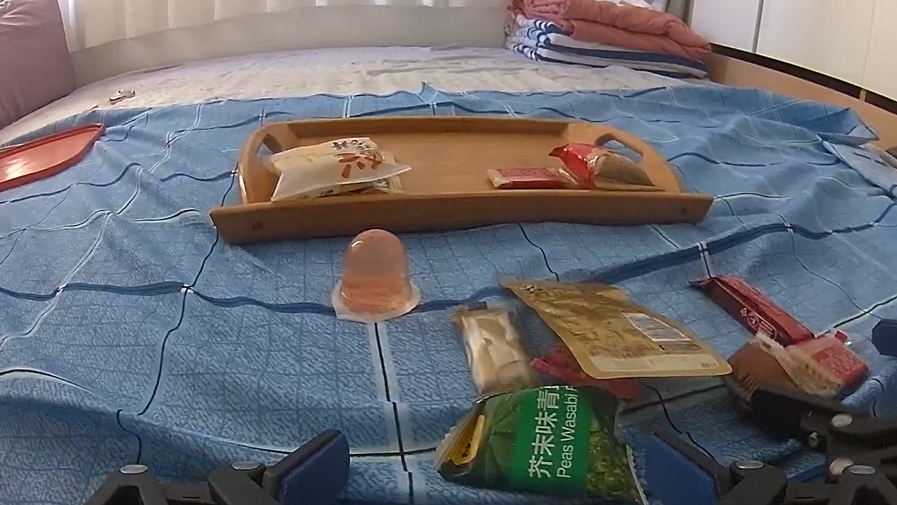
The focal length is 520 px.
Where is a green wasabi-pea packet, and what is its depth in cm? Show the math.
Position in the image: (546, 443)
Opposite edges: (453, 429), (627, 447)
Size in the image = √((627 − 453)² + (447 − 429)²) = 175 px
Actual size ≈ 6.0 cm
Depth = focal length × actual size / size in the image = 520 × 6.0 / 175 = 17.8 cm
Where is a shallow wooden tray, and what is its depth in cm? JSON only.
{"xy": [463, 210], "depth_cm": 34.0}
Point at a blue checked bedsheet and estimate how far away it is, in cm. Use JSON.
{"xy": [124, 318], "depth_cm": 21.8}
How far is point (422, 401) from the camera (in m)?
0.201
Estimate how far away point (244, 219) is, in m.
0.295
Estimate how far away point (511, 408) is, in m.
0.174
